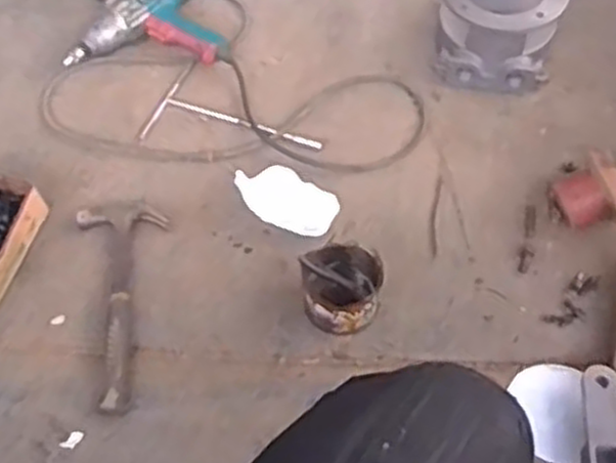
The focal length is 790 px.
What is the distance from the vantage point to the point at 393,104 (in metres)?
1.264

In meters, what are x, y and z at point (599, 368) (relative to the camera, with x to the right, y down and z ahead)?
(0.353, 0.166, 0.968)

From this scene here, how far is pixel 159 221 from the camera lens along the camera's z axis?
115.8 cm

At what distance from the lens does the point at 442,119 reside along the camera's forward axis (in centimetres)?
123.7

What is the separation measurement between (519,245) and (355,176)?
260mm

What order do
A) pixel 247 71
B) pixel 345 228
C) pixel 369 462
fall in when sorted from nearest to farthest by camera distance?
pixel 369 462, pixel 345 228, pixel 247 71

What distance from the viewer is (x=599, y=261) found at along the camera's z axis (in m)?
1.088

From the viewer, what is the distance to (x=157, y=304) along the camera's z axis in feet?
3.546

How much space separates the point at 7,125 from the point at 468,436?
97.4cm

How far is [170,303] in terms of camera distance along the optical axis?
1084 mm

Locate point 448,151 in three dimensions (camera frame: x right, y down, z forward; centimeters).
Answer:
(21.4, -12.2, 120.7)

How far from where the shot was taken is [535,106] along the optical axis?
125.2 centimetres

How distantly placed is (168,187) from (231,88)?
216 millimetres

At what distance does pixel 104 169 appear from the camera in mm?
1217

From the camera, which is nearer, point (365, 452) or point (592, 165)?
point (365, 452)

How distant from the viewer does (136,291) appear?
42.70 inches

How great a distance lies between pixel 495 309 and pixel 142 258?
49.0 centimetres

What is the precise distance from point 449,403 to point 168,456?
48.6cm

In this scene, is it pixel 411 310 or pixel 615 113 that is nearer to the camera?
pixel 411 310

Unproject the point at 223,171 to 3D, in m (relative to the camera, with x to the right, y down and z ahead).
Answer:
(-0.128, -0.091, 1.200)

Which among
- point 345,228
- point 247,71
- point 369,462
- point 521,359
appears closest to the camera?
point 369,462

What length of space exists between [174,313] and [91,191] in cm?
25.8

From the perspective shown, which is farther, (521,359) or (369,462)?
(521,359)
